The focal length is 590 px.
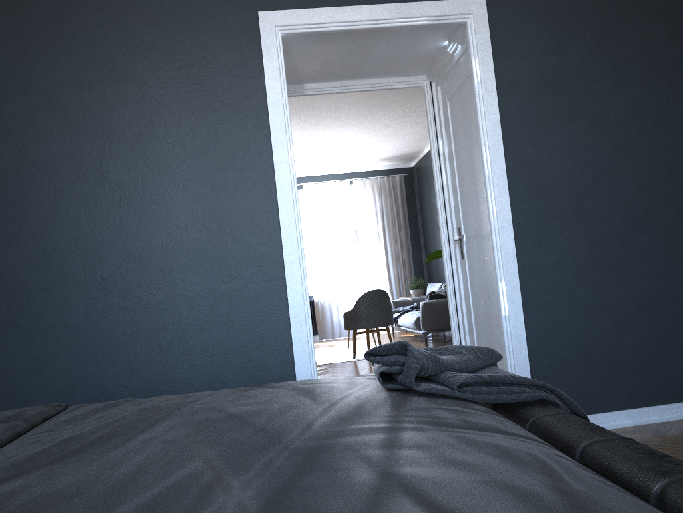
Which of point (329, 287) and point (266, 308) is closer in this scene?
point (266, 308)

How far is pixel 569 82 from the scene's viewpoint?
3119mm

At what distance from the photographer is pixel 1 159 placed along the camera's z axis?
2.83 meters

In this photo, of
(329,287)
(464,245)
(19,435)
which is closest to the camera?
(19,435)

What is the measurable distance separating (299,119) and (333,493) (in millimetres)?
6932

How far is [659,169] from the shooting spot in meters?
3.14

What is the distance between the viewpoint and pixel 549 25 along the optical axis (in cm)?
312

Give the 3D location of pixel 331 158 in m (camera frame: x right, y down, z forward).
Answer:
(-0.16, -1.76, 9.72)

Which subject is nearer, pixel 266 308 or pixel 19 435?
pixel 19 435

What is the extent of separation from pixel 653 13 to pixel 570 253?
1389 mm

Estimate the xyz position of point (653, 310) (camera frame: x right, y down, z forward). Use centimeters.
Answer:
(164, 23, 310)

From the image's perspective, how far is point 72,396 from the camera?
2.81m

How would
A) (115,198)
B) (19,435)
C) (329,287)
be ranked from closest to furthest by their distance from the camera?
1. (19,435)
2. (115,198)
3. (329,287)

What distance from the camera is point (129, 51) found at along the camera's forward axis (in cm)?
291

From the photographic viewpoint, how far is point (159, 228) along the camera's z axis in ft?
9.46

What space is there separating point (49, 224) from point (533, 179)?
7.94ft

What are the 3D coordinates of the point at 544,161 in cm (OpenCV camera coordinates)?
(106, -55, 308)

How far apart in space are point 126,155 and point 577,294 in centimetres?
238

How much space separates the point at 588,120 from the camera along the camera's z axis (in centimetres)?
312

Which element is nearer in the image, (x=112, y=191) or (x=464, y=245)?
(x=112, y=191)

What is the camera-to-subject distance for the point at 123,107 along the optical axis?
2.90 meters

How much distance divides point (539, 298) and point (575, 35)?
1.41 meters

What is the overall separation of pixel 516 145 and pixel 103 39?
7.02 feet
